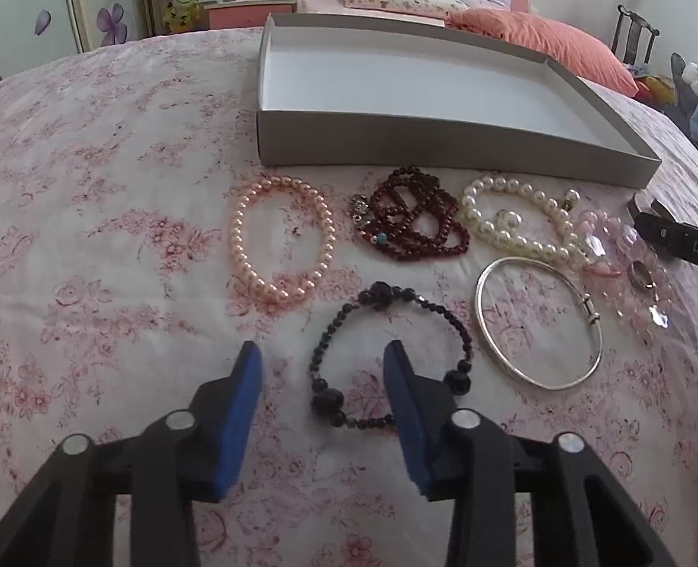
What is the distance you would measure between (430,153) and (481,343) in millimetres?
109

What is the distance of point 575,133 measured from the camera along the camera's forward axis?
0.270 meters

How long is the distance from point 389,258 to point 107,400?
0.131m

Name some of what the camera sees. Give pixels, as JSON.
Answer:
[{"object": "silver bangle", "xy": [539, 380]}, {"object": "black beaded bracelet", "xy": [462, 327]}]

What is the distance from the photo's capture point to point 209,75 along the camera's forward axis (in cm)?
24.9

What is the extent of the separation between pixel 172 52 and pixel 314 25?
0.146 m

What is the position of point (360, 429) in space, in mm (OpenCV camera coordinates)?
(5, 50, 117)

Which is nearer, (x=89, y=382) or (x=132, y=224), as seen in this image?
(x=89, y=382)

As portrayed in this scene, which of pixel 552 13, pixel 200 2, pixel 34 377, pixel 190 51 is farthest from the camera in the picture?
pixel 552 13

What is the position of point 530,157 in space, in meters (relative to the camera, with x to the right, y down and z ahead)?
(0.116, -0.077, 0.199)

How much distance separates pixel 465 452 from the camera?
0.070 m

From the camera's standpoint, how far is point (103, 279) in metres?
0.135

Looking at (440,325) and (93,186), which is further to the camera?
(93,186)

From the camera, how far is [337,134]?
17.3cm

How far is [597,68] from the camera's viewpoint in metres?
0.927

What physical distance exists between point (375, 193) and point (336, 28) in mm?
231

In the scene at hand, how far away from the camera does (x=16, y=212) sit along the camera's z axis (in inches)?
5.82

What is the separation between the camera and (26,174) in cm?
16.6
